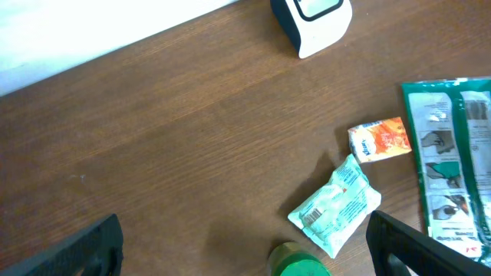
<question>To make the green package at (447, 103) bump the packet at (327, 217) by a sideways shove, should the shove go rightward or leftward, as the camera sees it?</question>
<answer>leftward</answer>
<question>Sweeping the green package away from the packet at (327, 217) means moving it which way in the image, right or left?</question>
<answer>right</answer>
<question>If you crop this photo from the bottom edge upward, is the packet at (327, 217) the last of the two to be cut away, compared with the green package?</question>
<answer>no</answer>
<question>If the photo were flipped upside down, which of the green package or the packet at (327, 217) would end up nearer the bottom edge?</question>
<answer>the green package</answer>
